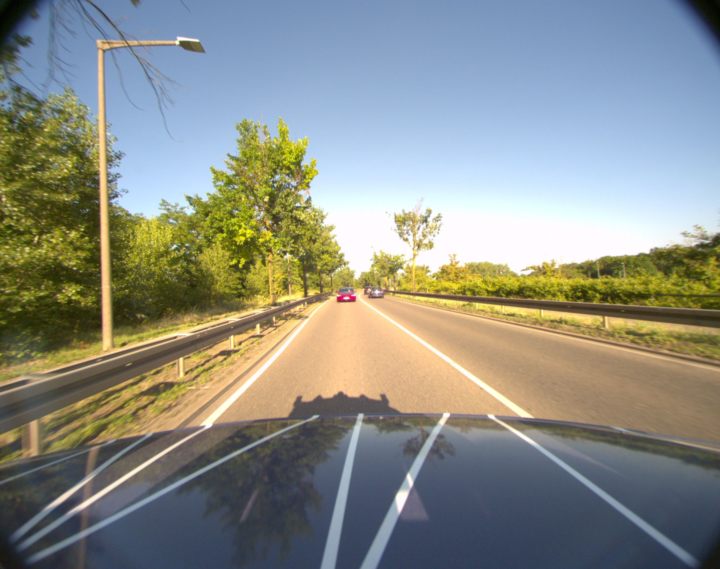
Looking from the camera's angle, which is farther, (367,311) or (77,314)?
(367,311)

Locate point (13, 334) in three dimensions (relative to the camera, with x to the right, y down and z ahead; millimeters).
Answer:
(-9310, 1253, 6768)

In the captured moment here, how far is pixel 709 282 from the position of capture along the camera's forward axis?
8.09 m

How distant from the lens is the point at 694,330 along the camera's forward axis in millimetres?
4504

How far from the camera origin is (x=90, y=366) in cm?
589

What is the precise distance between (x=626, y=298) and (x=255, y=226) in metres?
15.2

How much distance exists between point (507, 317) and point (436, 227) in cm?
1741

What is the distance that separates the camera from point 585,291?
11171 millimetres

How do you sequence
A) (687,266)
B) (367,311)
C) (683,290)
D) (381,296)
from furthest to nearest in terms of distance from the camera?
1. (381,296)
2. (367,311)
3. (683,290)
4. (687,266)

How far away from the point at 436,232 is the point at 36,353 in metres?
27.0

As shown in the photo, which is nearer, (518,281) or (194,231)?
(518,281)

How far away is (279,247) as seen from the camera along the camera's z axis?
1265cm

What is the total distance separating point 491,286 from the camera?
18.2 metres

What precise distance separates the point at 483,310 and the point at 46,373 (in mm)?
14717

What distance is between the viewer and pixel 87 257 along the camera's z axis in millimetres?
7587

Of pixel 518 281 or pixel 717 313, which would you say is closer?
pixel 717 313

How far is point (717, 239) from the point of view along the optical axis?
28.2ft

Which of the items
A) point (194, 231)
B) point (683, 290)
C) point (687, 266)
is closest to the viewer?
point (687, 266)

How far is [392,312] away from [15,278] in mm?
13831

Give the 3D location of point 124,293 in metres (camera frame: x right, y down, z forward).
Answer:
(-10.72, 0.29, 11.44)

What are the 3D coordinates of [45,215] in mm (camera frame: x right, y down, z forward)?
(-9649, -2195, 7728)

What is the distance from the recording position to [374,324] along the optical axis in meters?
10.5

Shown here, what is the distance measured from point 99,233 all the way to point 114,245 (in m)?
0.67
